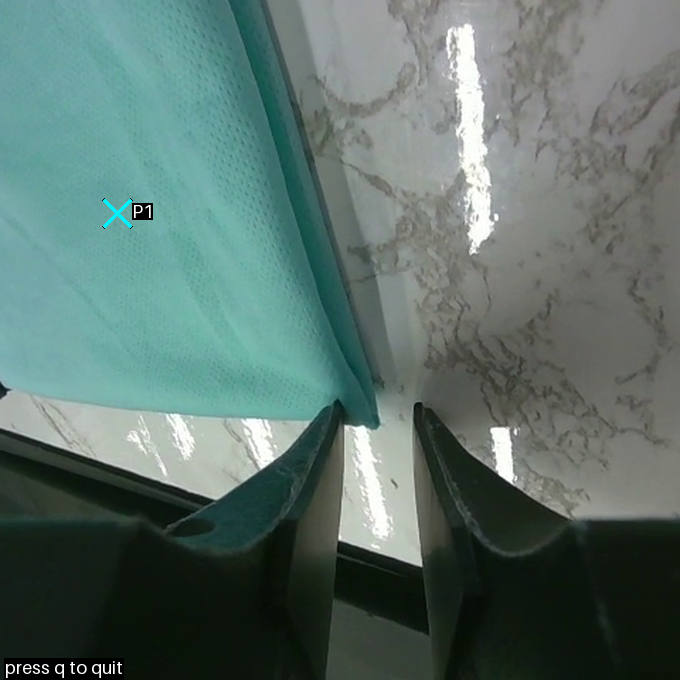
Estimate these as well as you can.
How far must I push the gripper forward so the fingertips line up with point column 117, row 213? That'd be 5.2 centimetres.
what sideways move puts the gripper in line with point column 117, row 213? About 7.5 centimetres left, I think.
